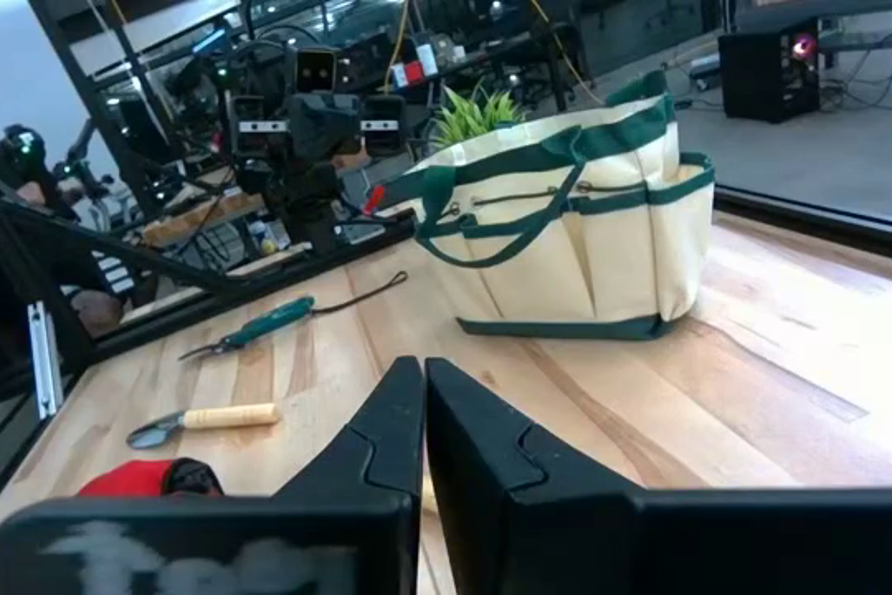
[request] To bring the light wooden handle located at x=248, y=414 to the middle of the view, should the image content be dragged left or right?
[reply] right
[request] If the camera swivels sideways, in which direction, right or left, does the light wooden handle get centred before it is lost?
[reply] left
